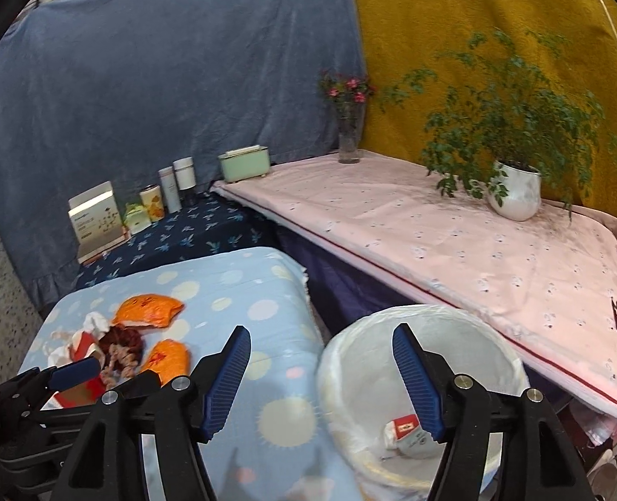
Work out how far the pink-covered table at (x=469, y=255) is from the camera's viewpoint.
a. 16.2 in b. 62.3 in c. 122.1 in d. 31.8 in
a

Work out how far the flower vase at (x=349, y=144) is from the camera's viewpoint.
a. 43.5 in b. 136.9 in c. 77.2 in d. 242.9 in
a

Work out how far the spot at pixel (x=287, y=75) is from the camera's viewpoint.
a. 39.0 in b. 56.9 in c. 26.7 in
a

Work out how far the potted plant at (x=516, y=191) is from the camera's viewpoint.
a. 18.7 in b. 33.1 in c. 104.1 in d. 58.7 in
a

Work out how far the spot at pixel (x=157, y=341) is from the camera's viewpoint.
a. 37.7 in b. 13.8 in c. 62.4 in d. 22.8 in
b

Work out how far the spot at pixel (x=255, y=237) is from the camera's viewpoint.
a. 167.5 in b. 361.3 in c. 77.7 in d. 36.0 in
d

